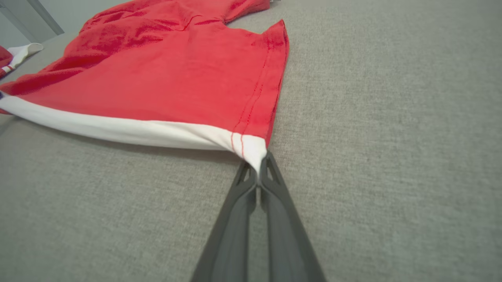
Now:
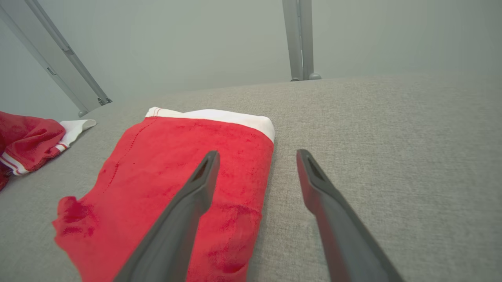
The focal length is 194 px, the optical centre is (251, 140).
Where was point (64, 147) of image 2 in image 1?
[10, 68]
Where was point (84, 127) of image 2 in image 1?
[30, 51]
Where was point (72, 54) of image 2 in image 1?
out of view
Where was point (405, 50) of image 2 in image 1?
out of view
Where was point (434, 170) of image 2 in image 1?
[321, 56]
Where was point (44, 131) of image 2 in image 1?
out of view
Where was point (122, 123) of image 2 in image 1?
[66, 44]
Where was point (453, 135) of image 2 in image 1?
[353, 33]
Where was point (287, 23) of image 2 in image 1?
out of view
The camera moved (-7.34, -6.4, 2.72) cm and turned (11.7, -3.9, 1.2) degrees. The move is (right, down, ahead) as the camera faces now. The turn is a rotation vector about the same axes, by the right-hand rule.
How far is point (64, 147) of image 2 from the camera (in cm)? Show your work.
In image 1: (10, 68)
Lens distortion: too large to triangulate
Estimated depth ≈ 33.8 cm
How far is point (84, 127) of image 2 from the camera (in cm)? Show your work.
In image 1: (30, 51)
Lens distortion: too large to triangulate
Estimated depth ≈ 38.2 cm
